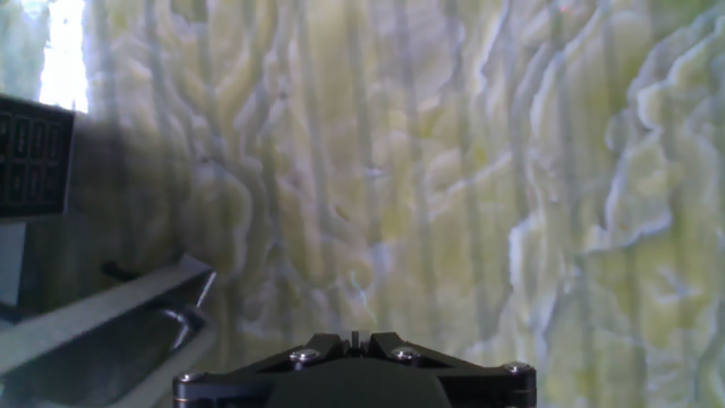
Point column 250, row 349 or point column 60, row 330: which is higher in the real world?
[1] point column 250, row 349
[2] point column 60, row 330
[2] point column 60, row 330
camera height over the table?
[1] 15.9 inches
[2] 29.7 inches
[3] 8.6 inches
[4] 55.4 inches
[1] 15.9 inches
